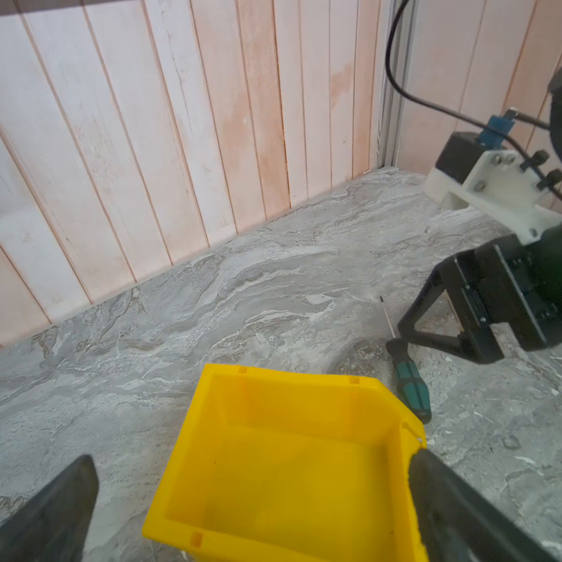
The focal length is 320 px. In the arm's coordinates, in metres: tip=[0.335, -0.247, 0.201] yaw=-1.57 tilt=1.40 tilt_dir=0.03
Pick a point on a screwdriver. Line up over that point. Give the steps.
Screwdriver: at (413, 389)
Going straight down, the gripper lands: below the image
Error right in the image ~ 0.125 m
Error up in the image ~ 0.131 m
Image right, in the arm's axes = (cos(yaw), sin(yaw)) = (cos(-1.57), sin(-1.57)) = (0.001, -1.000)
Image up, in the arm's axes = (-sin(yaw), cos(yaw)) = (1.000, 0.001)
Move = error right * image right + error up * image up = 0.125 * (0.001, -1.000) + 0.131 * (1.000, 0.001) = (0.131, -0.125) m
Target = tip + move = (0.335, -0.247) + (0.131, -0.125) = (0.466, -0.372) m
Distance to move = sqrt(0.131**2 + (-0.125)**2) = 0.181 m
Lined up to begin with (within 0.02 m)? 0.181 >= 0.02, so no
